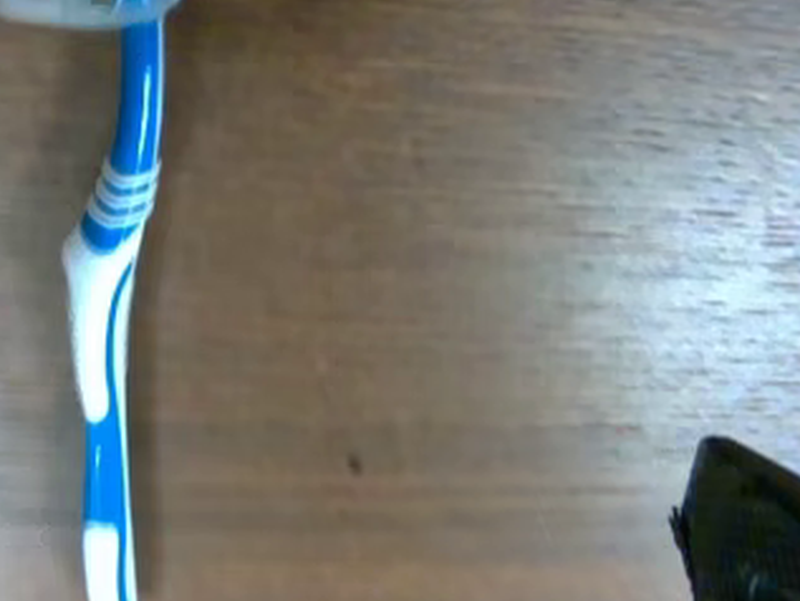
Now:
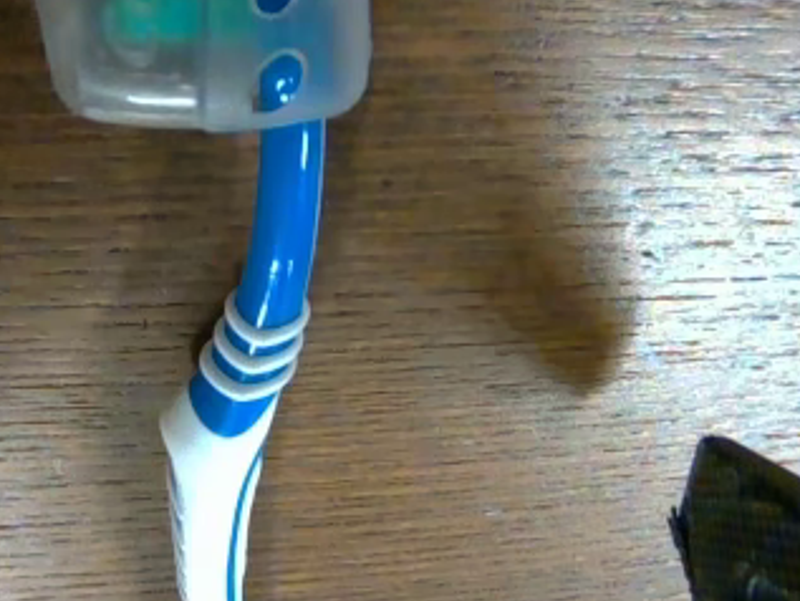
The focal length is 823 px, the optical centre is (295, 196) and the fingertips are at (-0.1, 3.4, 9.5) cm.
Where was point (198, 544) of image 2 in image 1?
[85, 340]
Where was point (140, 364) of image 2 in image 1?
[54, 211]
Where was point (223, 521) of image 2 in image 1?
[103, 319]
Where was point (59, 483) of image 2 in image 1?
out of view
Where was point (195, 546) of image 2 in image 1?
[83, 343]
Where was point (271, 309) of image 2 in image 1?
[133, 158]
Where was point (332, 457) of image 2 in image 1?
[200, 302]
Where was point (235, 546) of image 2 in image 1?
[113, 342]
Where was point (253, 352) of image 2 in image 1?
[121, 192]
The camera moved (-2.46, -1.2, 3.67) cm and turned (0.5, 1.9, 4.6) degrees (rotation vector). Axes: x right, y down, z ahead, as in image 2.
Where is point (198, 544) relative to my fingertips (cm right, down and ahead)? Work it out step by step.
In image 1: (85, 340)
Lens distortion: small
With the camera's turn undone = (85, 340) rotated by (-0.5, -1.9, -4.6) degrees = (68, 366)
Disparity in y = 366 - 544 = -178 px
Pixels from centre = 366 - 196 = 170 px
Depth = (focal length * move down - pixels from centre * move ahead) / disparity = (823 * (-1.2) - 170 * 3.67) / (-178) = (-987.6 - 623.9) / (-178) = -1611.5 / (-178) = 9.1 cm
Right of the camera = (x - centre x) * depth / focal length = (198 - 295) * 9.1 / 823 = -1.1 cm
Down from the camera = (y - centre y) * depth / focal length = (544 - 196) * 9.1 / 823 = 3.8 cm
Offset = (right, down, depth) - fingertips = (-1.1, 3.8, 9.1) - (-0.1, 3.4, 9.5) = (-1.0, 0.4, -0.4) cm
Between the fingers? yes
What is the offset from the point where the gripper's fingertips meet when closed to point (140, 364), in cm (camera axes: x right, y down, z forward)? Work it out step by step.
In image 1: (54, 211)
Lens distortion: small
With the camera's turn undone = (54, 211) rotated by (-0.5, -1.9, -4.6) degrees = (26, 239)
Disparity in y = 239 - 364 = -125 px
Pixels from centre = 239 - 196 = 43 px
Depth = (focal length * move down - pixels from centre * move ahead) / disparity = (823 * (-1.2) - 43 * 3.67) / (-125) = (-987.6 - 157.81) / (-125) = -1145.41 / (-125) = 9.2 cm
Right of the camera = (x - centre x) * depth / focal length = (140 - 295) * 9.2 / 823 = -1.7 cm
Down from the camera = (y - centre y) * depth / focal length = (364 - 196) * 9.2 / 823 = 1.9 cm
Offset = (right, down, depth) - fingertips = (-1.7, 1.9, 9.2) - (-0.1, 3.4, 9.5) = (-1.6, -1.5, -0.3) cm
Between the fingers? maybe
